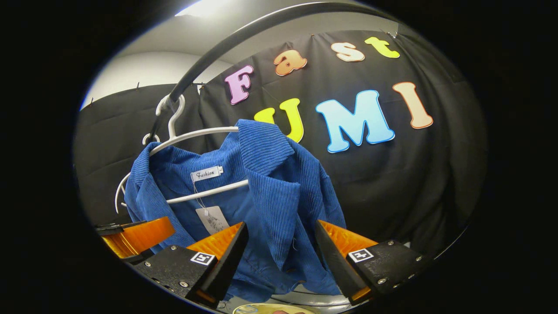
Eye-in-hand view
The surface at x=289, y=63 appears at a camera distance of 79.0 cm.
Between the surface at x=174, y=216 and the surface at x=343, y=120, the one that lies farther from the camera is the surface at x=343, y=120.
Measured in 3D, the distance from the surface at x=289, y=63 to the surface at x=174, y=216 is 113.4 cm.
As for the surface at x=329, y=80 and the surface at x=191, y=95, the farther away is the surface at x=191, y=95.
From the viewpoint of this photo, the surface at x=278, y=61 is 81.2 cm away.
